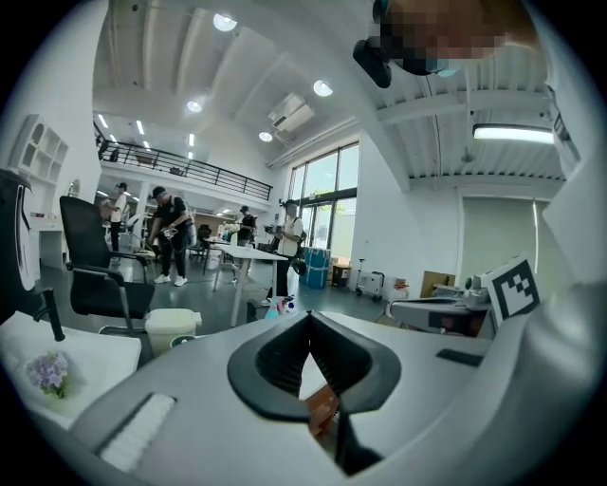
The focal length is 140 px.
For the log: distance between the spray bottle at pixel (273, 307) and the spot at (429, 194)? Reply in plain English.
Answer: I get 335 centimetres.
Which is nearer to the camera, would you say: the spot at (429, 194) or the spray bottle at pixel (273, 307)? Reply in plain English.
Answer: The spray bottle at pixel (273, 307) is closer.
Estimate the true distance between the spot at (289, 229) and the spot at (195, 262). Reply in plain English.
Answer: 303 centimetres or so.
